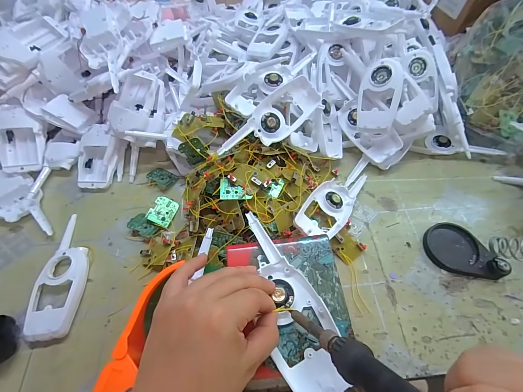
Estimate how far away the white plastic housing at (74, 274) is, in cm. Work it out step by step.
Endpoints: (76, 214), (34, 342)
True size ≈ 17.7 cm
Apparent size = √((76 - 34)² + (342 - 214)²) = 135 px
Focal length ≈ 270 px
Distance = focal length · true size / apparent size = 270 · 17.7 / 135 = 35.4 cm
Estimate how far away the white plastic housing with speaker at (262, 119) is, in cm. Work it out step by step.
Endpoints: (217, 154), (306, 77)
True size ≈ 16.5 cm
Apparent size = √((306 - 217)² + (154 - 77)²) = 118 px
Distance = focal length · true size / apparent size = 270 · 16.5 / 118 = 37.8 cm
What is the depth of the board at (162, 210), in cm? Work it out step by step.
Endpoints: (171, 199), (155, 224)
True size ≈ 4.4 cm
Apparent size = √((171 - 155)² + (224 - 199)²) = 30 px
Distance = focal length · true size / apparent size = 270 · 4.4 / 30 = 39.6 cm
